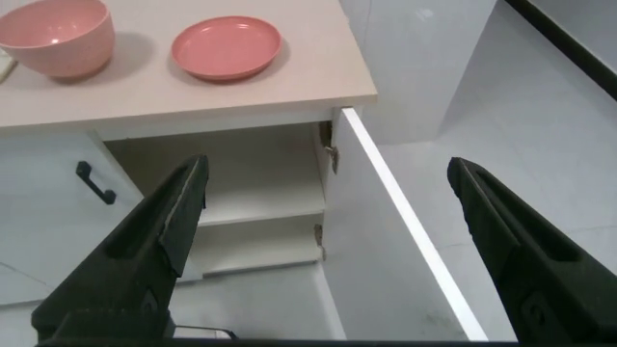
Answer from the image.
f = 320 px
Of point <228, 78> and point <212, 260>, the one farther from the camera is point <212, 260>.
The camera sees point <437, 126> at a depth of 1.373m.
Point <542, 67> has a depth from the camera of 1.733m.
